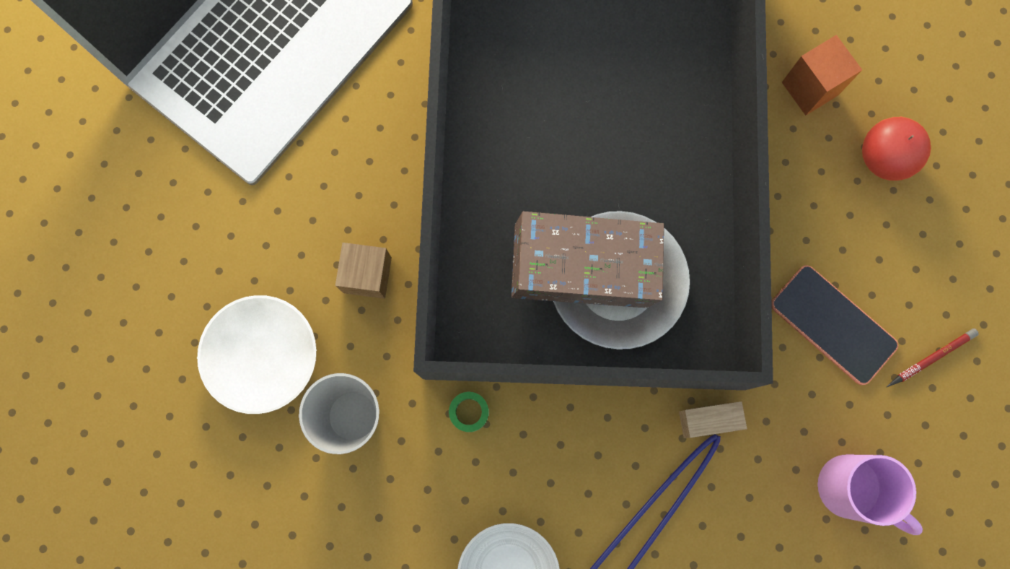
**Question:** Range to the roll of tape (m)?
**Answer:** 1.087

**Question:** What's the grasp width for the roll of tape (m)?
**Answer:** 0.048

**Question:** In the real world, how wide is the cube near 363,270 (m)?
**Answer:** 0.061

**Question:** how far is the cube near 363,270 from the block near 713,419 in real life
Answer in m.
**Answer:** 0.456

